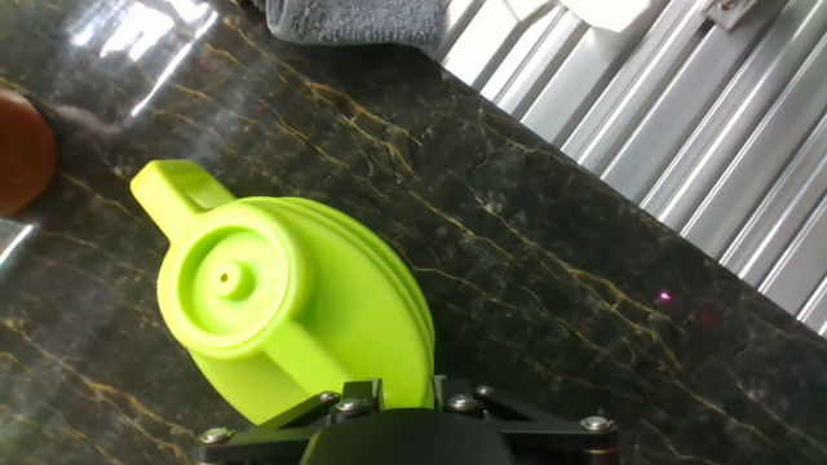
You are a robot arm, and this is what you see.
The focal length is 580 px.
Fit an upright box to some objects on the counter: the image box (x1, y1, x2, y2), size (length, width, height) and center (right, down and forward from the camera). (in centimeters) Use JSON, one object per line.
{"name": "lime green plastic kettle", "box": [132, 160, 434, 424], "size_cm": [19.1, 11.9, 17.6], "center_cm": [-7.2, 2.6, 38.0]}

